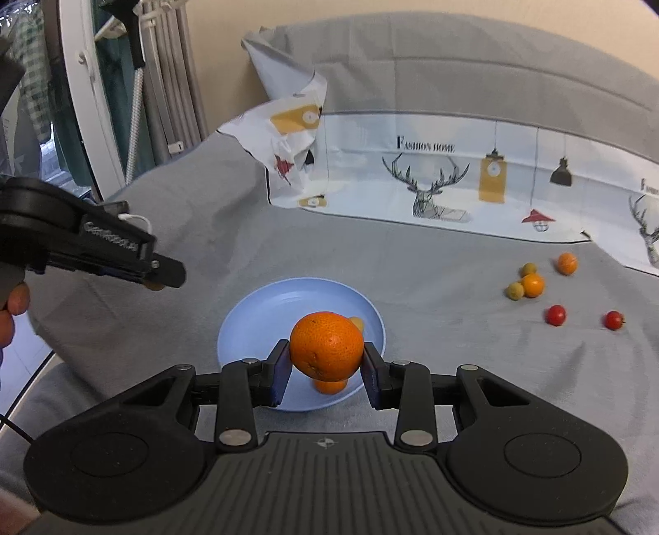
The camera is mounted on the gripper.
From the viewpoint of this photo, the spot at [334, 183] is 68 cm away.
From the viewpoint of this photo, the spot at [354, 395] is 31 cm away.
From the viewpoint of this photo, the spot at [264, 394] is 9 cm away.
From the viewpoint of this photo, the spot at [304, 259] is 49 cm away.
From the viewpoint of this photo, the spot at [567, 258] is 40 cm away.
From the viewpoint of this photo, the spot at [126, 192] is 37 cm away.
